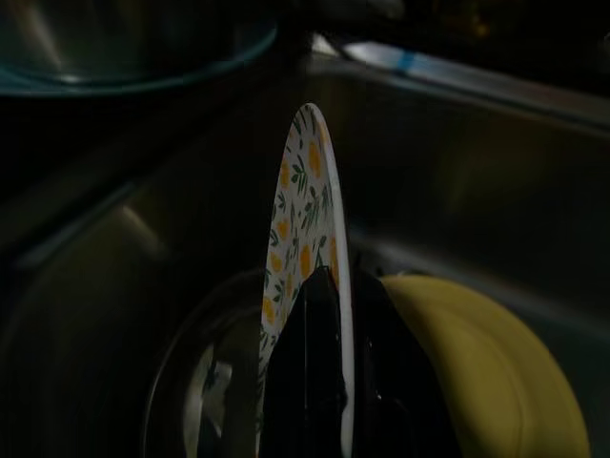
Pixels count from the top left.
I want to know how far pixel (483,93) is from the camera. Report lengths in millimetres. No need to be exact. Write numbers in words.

three hundred twenty millimetres

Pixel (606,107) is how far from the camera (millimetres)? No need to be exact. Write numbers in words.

two hundred ninety-nine millimetres

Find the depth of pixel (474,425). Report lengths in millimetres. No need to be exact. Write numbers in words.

two hundred thirty-three millimetres

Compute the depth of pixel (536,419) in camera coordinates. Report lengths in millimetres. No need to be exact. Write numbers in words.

two hundred thirty-seven millimetres

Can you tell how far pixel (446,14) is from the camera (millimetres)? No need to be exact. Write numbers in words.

three hundred fifty-nine millimetres

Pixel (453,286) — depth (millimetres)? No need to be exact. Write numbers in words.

three hundred nine millimetres

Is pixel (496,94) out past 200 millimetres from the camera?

yes

